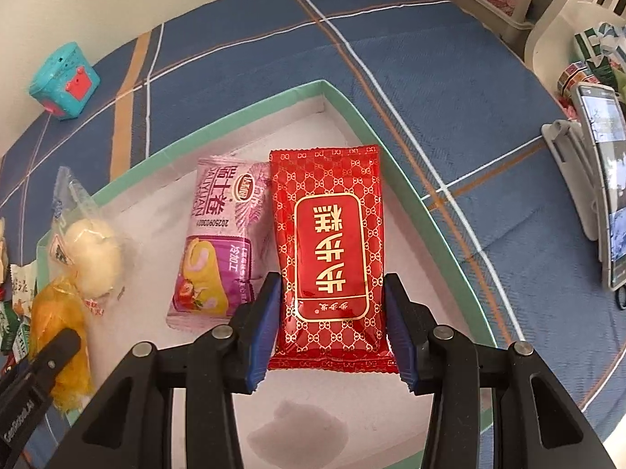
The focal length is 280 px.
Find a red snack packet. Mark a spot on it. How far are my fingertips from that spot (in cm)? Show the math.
Where the fingertips would meet: at (331, 282), depth ≈ 12.9 cm
Red snack packet: at (327, 192), depth ≈ 13.1 cm
Ahead = object depth - fingertip depth = 13.1 - 12.9 = 0.2 cm
Right of the fingertips ≈ -0.2 cm
Down from the fingertips ≈ -4.3 cm
Straight-line distance = sqrt(ahead^2 + right^2 + down^2) = sqrt(0.2^2 + (-0.2)^2 + (-4.3)^2) = 4.3 cm
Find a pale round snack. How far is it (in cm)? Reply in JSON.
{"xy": [91, 241], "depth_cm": 13.1}
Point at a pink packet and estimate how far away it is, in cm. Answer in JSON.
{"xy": [229, 227], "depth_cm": 12.8}
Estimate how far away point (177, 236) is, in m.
0.169
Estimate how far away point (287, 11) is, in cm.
26.7
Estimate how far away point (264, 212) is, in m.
0.136
